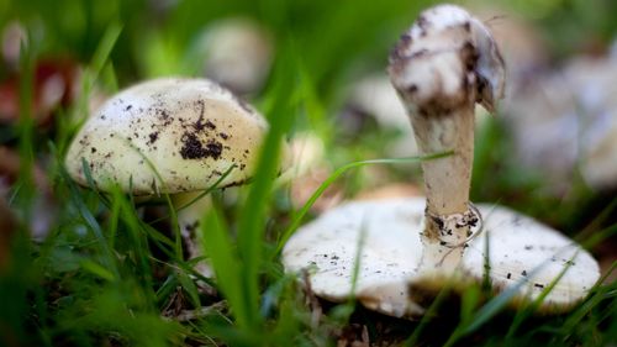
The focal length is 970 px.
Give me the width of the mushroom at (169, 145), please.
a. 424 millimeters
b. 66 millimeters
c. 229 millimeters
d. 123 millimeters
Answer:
b.
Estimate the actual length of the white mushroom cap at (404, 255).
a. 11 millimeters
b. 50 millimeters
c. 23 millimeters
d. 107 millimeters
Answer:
d.
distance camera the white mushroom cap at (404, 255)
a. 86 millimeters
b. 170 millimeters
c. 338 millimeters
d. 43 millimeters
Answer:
c.
